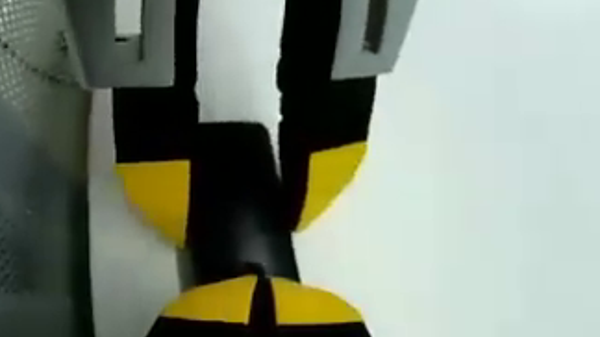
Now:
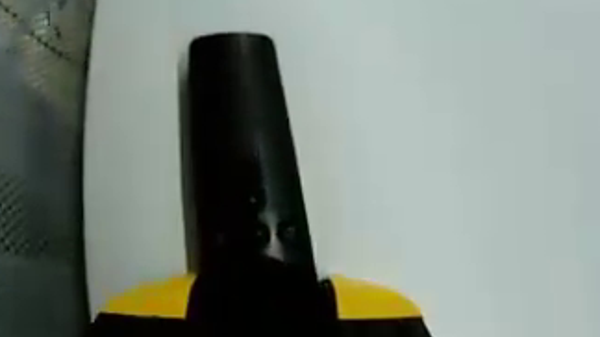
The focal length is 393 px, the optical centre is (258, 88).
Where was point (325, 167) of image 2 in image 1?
[335, 249]
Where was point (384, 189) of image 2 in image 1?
[387, 271]
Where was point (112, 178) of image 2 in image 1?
[123, 249]
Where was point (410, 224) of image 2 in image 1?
[406, 303]
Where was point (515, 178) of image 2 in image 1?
[499, 260]
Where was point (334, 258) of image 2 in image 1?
hidden
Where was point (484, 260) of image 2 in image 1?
[465, 333]
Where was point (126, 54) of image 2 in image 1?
hidden
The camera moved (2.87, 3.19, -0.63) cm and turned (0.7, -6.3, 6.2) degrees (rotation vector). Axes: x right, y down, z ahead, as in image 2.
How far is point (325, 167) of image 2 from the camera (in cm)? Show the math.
Match in image 1: (335, 249)
Lens distortion: too large to triangulate
Depth by eye ~ 14.8 cm
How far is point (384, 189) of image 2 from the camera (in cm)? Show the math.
Match in image 1: (387, 271)
Lens distortion: too large to triangulate
Depth by eye ~ 14.3 cm
